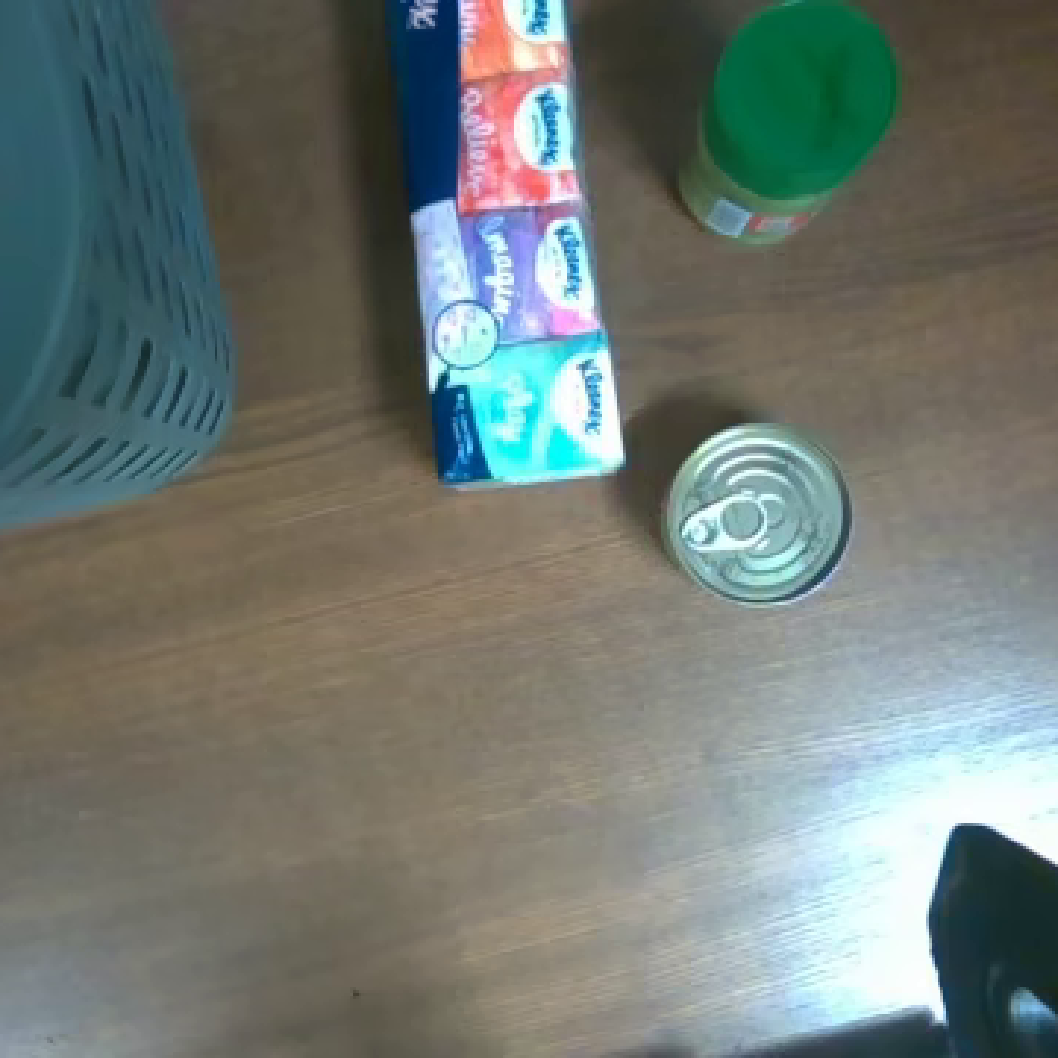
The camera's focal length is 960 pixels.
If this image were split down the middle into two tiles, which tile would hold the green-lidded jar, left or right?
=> right
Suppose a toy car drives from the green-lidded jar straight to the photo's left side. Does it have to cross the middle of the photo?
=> yes
